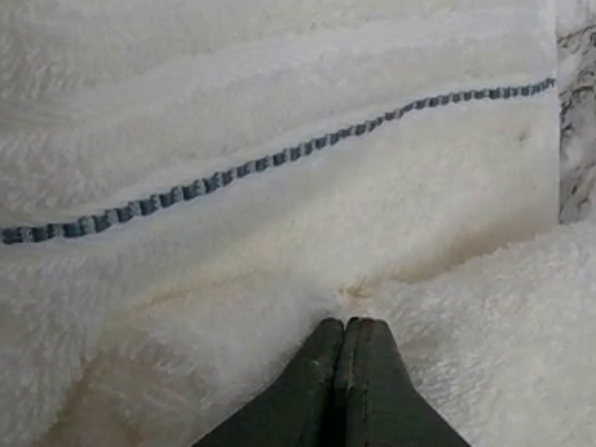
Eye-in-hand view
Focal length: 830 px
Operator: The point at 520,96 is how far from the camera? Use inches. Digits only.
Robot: 7.3
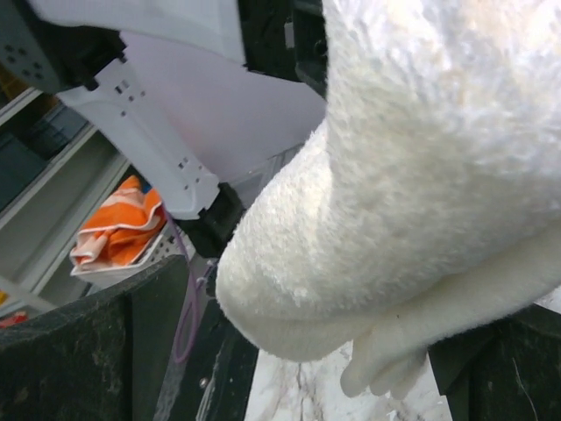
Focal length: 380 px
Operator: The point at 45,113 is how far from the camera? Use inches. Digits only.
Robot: 93.3
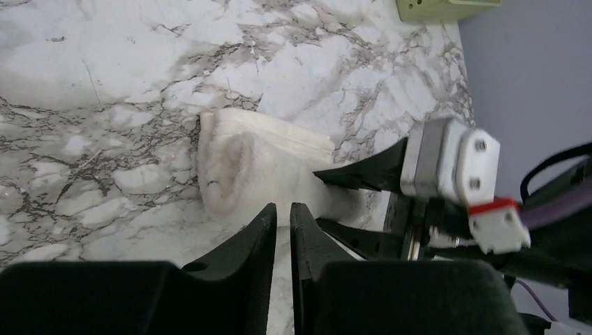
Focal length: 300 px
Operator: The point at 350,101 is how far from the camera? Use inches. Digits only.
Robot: 15.9
